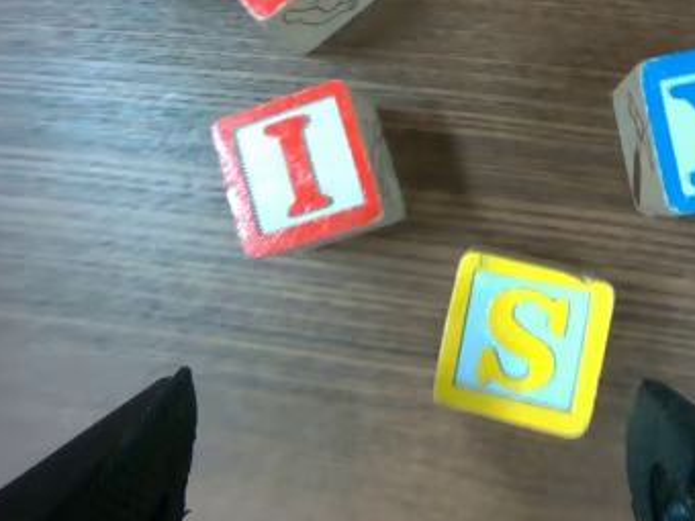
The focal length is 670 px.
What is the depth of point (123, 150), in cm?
17.3
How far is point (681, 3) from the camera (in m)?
0.155
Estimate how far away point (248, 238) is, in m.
0.134
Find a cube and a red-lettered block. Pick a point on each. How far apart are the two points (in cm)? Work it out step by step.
Cube: pixel (520, 366), depth ≈ 12.5 cm
Red-lettered block: pixel (315, 193), depth ≈ 13.2 cm
Offset in the image plane ≈ 5.1 cm
Depth offset = 13.2 − 12.5 = 0.7 cm
Distance = √(offset in the image plane² + depth offset²) = √(5.1² + 0.7²) = 5.1 cm
